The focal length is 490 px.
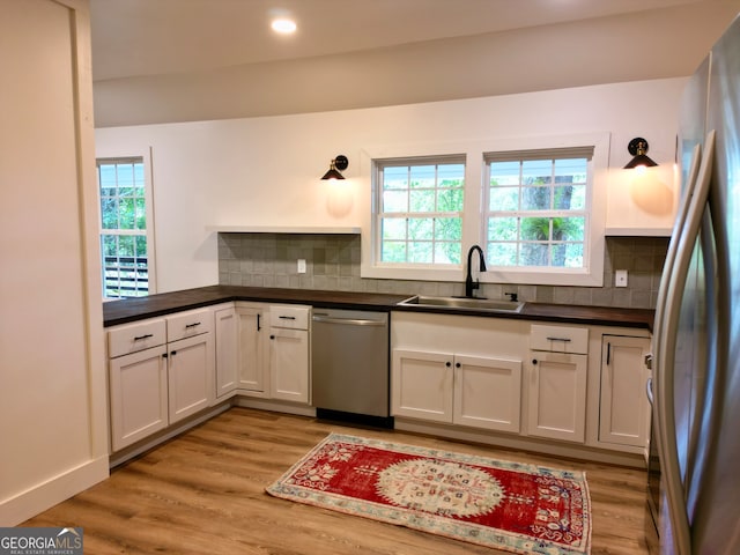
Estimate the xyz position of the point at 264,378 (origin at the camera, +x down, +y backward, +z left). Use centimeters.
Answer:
(77, -372, 81)

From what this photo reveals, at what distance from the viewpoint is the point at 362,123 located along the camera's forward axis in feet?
12.7

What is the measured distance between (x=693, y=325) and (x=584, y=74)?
270cm

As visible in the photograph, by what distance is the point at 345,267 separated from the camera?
403 cm

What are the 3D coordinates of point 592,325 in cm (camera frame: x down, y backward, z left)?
(28, -289, -131)

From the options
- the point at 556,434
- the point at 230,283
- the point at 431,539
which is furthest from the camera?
the point at 230,283

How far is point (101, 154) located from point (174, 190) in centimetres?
85

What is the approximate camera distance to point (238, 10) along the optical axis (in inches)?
100

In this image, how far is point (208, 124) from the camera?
4348 mm

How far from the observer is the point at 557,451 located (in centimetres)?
308

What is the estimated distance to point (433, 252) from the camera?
12.7 feet

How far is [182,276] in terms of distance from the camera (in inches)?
178

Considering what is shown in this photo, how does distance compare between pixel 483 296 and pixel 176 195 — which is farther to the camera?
pixel 176 195

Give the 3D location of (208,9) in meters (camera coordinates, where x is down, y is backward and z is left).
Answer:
(-1.39, -2.54, 0.84)

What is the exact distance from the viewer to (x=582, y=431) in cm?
295

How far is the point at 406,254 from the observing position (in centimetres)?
397

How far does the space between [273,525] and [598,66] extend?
3220 millimetres

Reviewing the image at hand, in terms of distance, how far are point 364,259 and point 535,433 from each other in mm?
1791

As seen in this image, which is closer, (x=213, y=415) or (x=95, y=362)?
(x=95, y=362)

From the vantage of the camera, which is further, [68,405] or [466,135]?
[466,135]

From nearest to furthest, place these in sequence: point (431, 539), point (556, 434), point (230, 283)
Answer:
point (431, 539) < point (556, 434) < point (230, 283)

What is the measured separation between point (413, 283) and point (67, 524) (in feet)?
8.45

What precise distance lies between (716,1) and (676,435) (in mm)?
2554
